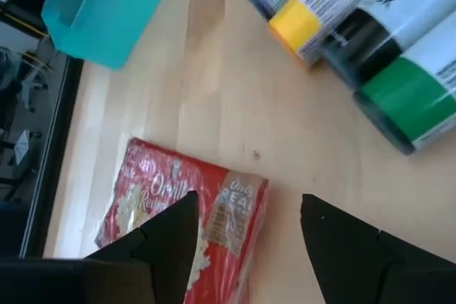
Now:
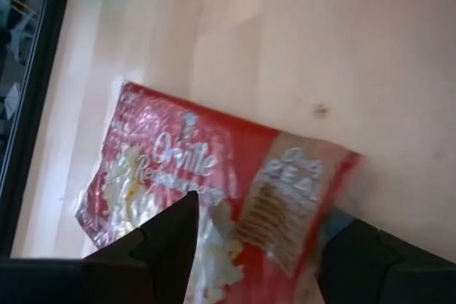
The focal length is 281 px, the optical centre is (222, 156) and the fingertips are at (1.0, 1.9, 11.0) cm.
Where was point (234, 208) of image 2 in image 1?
[204, 222]
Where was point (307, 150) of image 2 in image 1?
[242, 181]
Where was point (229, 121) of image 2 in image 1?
[200, 164]
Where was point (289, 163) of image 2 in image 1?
[233, 190]
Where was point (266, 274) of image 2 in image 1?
[224, 262]
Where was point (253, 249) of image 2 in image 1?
[215, 245]
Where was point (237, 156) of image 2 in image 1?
[205, 188]
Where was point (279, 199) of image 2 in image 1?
[229, 212]
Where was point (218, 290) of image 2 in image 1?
[195, 273]
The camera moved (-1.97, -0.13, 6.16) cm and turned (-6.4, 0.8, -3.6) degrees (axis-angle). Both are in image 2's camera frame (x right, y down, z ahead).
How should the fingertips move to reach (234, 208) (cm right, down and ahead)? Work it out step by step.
Match in image 1: (204, 222)
Lens distortion: small
Corrected for the turn = (204, 222) rotated by (6.4, -0.8, 3.6) degrees = (197, 188)
Shift in x = 197 - 234 = -37 px
Pixels from centre = 197 - 222 = -25 px
Depth = (focal length × move right - pixels from centre × move ahead) / shift = (281 × (-1.97) - (-25) × 6.16) / (-37) = (-553.57 - (-154)) / (-37) = -399.57 / (-37) = 10.8 cm
Right of the camera = (x - centre x) × depth / focal length = (234 - 222) × 10.8 / 281 = 0.5 cm
Down from the camera = (y - centre y) × depth / focal length = (208 - 156) × 10.8 / 281 = 2.0 cm
Offset = (right, down, depth) - fingertips = (0.5, 2.0, 10.8) - (1.0, 1.9, 11.0) = (-0.5, 0.1, -0.2) cm
Would closing now pinch that exact spot? yes
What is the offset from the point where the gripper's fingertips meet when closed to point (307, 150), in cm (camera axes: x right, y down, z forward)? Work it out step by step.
Match in image 1: (242, 181)
Lens distortion: small
Corrected for the turn = (242, 181) rotated by (6.4, -0.8, 3.6) degrees = (237, 151)
Shift in x = 237 - 307 = -70 px
Pixels from centre = 237 - 222 = 15 px
Depth = (focal length × move right - pixels from centre × move ahead) / shift = (281 × (-1.97) - 15 × 6.16) / (-70) = (-553.57 - 92.4) / (-70) = -645.97 / (-70) = 9.2 cm
Right of the camera = (x - centre x) × depth / focal length = (307 - 222) × 9.2 / 281 = 2.8 cm
Down from the camera = (y - centre y) × depth / focal length = (150 - 156) × 9.2 / 281 = -0.2 cm
Offset = (right, down, depth) - fingertips = (2.8, -0.2, 9.2) - (1.0, 1.9, 11.0) = (1.8, -2.1, -1.8) cm
Would closing now pinch that exact spot? no
